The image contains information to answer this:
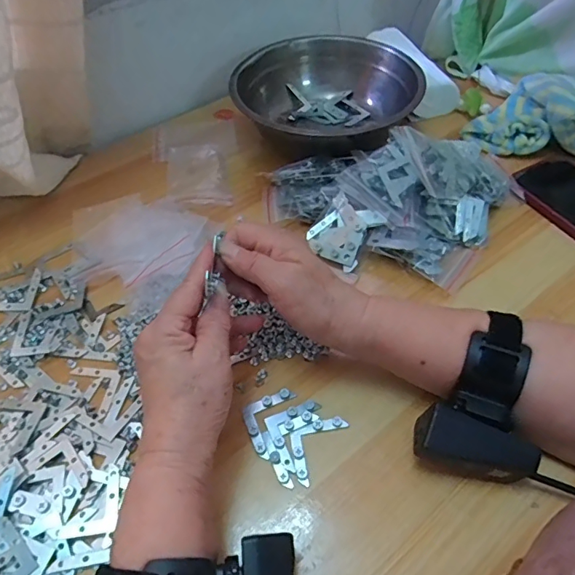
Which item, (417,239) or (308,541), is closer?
(308,541)

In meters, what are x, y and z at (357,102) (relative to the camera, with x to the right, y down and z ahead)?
(0.089, -0.236, 0.586)

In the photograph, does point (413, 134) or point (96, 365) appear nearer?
point (96, 365)

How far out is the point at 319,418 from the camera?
1.090 ft

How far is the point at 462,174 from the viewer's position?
433 mm

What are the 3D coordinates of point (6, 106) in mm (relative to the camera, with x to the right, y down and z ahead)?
(-237, -152, 386)

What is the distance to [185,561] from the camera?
222 mm

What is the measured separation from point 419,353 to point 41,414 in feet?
0.917

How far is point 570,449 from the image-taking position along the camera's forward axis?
0.959 ft

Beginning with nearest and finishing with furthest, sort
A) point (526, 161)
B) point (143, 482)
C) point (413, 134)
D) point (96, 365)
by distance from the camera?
point (143, 482) < point (96, 365) < point (413, 134) < point (526, 161)

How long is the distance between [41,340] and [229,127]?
1.104ft

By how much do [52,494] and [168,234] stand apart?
0.236m

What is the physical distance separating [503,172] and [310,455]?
356 mm

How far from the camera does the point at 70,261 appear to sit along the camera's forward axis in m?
0.443

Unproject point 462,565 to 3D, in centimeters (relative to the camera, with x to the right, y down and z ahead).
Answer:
(10.4, 16.6, 27.3)

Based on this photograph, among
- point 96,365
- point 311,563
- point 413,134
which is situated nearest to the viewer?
point 311,563

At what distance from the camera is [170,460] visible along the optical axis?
0.241 m

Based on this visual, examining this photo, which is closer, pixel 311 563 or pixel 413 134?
pixel 311 563

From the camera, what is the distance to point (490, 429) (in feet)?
0.931

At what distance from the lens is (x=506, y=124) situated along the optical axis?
0.505m

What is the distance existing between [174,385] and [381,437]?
0.156 metres

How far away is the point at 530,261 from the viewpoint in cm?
43.0

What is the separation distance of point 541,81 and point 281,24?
34.0 centimetres
